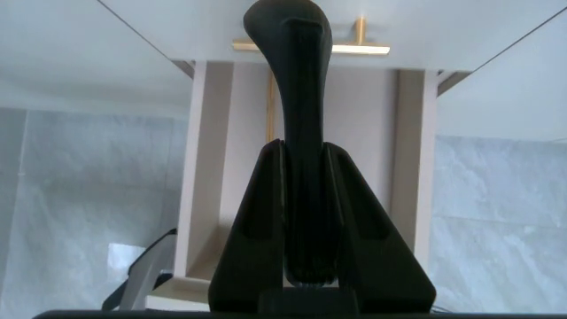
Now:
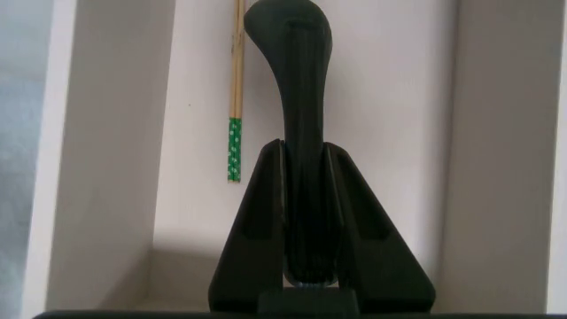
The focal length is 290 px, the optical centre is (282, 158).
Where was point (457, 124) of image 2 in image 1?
[394, 154]
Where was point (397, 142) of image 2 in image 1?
[362, 163]
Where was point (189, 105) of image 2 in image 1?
[241, 140]
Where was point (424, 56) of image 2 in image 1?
[378, 114]
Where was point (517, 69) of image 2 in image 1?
[412, 132]
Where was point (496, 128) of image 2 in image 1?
[405, 160]
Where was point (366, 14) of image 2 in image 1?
[345, 89]
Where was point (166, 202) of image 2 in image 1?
[226, 198]
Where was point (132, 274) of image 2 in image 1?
[210, 238]
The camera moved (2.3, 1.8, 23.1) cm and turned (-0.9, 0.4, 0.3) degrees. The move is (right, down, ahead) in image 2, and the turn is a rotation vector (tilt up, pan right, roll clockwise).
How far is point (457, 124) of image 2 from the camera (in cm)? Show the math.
In image 1: (394, 154)
Lens distortion: small
Corrected for the turn = (394, 154) rotated by (0.9, -0.4, -0.3) degrees = (392, 149)
Parallax in x = 392 - 457 = -65 px
Pixels from centre = 392 - 282 = 110 px
Depth = (focal length × move right - pixels from centre × move ahead) / parallax = (290 × 2.3 - 110 × 23.1) / (-65) = (667 - 2541) / (-65) = -1874 / (-65) = 28.8 cm
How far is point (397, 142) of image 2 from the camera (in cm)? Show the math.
In image 1: (362, 163)
Lens distortion: small
Corrected for the turn = (362, 163) rotated by (0.9, -0.4, -0.3) degrees = (360, 158)
Parallax in x = 360 - 397 = -37 px
Pixels from centre = 360 - 282 = 78 px
Depth = (focal length × move right - pixels from centre × move ahead) / parallax = (290 × 2.3 - 78 × 23.1) / (-37) = (667 - 1801.8) / (-37) = -1134.8 / (-37) = 30.7 cm
